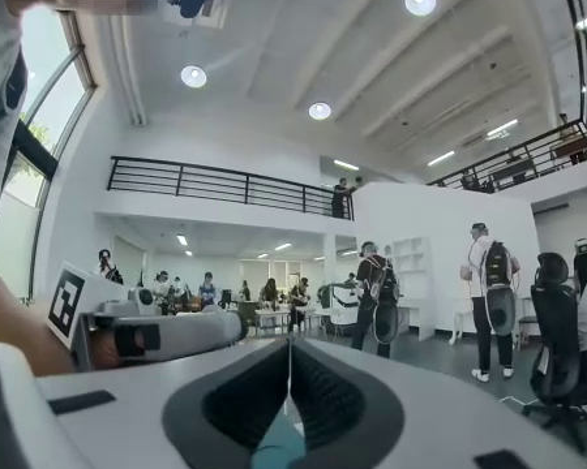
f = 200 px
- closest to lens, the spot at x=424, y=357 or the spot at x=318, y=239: The spot at x=424, y=357
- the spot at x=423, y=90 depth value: 4.13m
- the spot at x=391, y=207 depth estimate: 4.20m
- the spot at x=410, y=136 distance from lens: 6.00m
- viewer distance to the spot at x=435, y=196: 3.30m
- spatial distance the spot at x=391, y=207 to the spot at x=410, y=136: 3.88m
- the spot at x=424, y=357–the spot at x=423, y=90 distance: 6.22m
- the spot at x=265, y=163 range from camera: 4.77m
